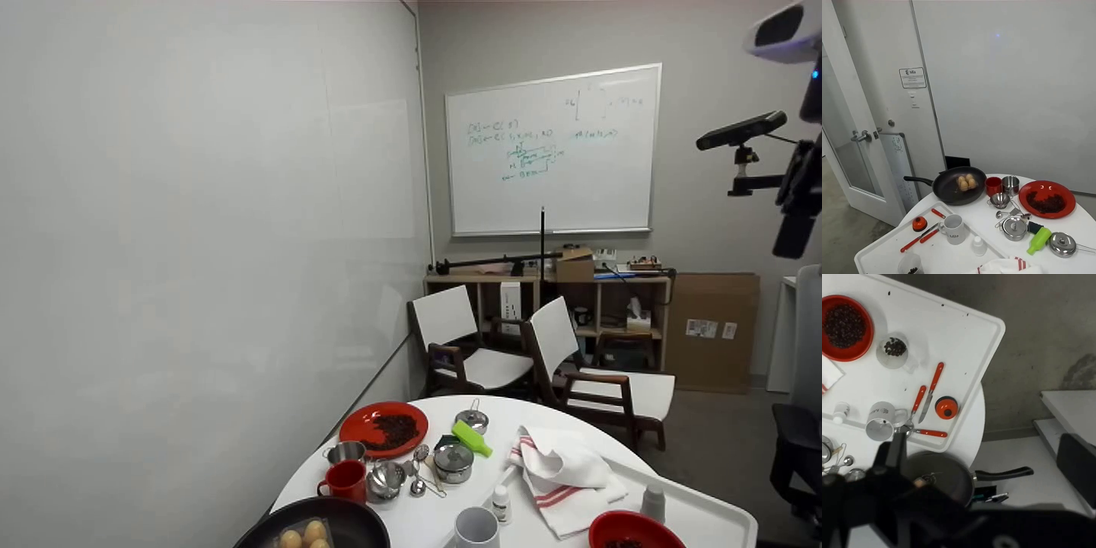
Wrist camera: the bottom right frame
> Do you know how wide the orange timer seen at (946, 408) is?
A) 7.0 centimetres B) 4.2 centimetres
A)
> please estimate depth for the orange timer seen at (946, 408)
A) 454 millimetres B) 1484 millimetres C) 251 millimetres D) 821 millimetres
D)
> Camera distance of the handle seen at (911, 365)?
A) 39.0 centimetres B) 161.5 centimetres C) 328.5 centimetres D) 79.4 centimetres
D)
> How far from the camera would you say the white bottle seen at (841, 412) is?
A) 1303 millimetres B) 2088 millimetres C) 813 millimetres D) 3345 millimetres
C)
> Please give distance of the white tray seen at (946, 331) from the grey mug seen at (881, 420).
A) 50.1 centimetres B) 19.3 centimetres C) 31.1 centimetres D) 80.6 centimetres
C)
